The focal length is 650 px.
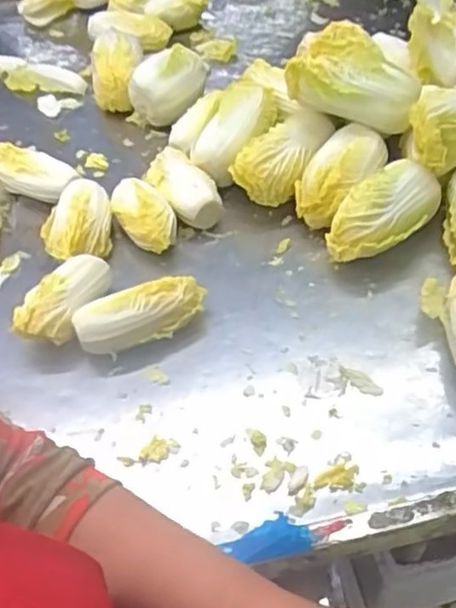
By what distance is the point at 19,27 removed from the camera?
1.126 metres

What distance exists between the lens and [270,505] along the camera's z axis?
50.8cm

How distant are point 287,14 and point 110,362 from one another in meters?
0.754

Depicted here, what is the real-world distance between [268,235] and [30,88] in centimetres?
46.0

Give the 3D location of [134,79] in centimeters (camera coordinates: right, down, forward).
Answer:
(-11.4, -27.5, 88.3)

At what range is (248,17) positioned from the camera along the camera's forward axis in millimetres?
1136

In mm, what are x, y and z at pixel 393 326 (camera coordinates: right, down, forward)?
(164, 22, 636)

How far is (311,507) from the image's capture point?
494mm

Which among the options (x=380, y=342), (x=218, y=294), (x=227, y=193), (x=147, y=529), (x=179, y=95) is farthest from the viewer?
(x=179, y=95)

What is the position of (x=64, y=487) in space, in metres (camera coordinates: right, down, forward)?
(-0.083, 0.094, 0.332)

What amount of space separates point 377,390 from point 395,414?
0.031 meters

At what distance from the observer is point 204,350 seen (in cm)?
64.1

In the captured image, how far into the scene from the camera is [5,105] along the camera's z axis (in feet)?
3.209

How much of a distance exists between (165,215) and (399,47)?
1.298 feet

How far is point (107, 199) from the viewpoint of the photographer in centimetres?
76.5

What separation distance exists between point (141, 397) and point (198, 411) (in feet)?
0.182

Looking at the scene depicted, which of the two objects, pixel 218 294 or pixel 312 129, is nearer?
pixel 218 294

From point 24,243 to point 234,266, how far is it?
233 millimetres

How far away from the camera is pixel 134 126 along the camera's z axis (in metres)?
0.925

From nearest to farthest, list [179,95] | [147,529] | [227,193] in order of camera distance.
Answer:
[147,529] < [227,193] < [179,95]

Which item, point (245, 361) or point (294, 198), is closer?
point (245, 361)

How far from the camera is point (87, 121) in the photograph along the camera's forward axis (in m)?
0.933
